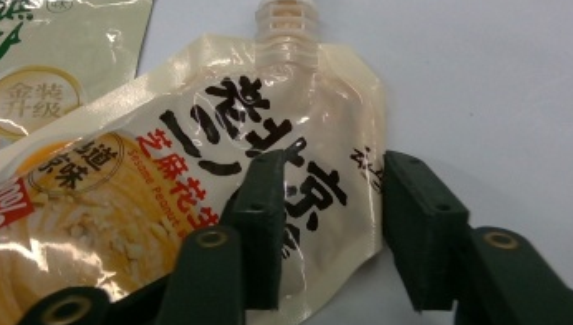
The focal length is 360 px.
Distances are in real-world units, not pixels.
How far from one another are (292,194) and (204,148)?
2.5 cm

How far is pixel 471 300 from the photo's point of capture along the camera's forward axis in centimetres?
6.4

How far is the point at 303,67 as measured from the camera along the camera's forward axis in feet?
0.33

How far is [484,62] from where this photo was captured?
128 millimetres

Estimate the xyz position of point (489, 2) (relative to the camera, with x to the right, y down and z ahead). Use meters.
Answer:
(0.081, -0.064, 0.139)

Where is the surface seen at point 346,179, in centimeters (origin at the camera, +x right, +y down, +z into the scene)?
(1.6, 0.4, 9.2)

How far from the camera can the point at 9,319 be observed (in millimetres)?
86

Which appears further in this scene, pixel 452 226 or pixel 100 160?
pixel 100 160

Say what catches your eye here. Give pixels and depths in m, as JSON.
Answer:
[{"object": "translucent cream spouted pouch", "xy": [202, 208], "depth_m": 0.089}]

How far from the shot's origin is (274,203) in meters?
0.07

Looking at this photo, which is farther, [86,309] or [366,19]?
[366,19]

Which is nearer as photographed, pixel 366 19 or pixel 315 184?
pixel 315 184

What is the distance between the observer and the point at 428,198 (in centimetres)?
7.4

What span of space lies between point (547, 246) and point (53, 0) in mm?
193

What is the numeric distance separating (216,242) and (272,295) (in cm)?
1.8

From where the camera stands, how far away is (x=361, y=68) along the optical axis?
0.402 feet

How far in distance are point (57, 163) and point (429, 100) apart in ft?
0.39

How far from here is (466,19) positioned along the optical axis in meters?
0.14
